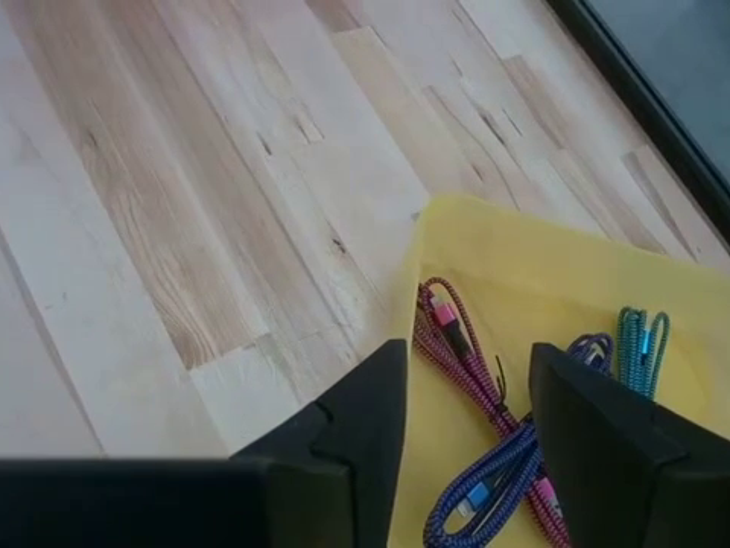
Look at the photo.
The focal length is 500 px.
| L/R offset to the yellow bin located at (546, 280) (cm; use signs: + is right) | 6 |
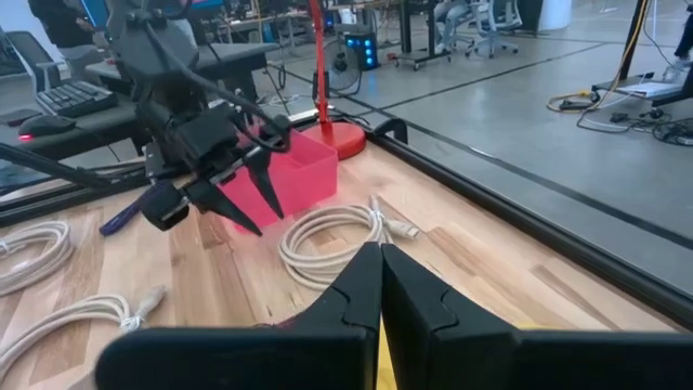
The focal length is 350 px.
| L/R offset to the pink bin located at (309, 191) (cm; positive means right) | -7 |
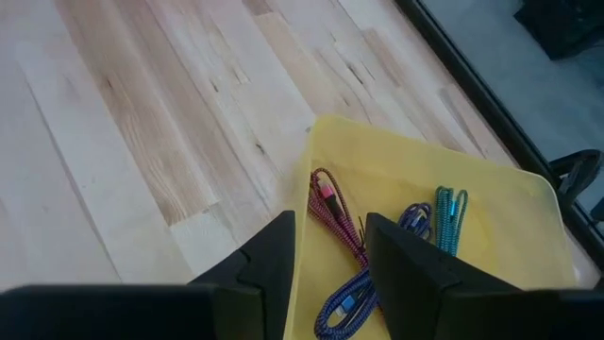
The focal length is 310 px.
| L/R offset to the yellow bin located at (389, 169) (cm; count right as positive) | 7 |
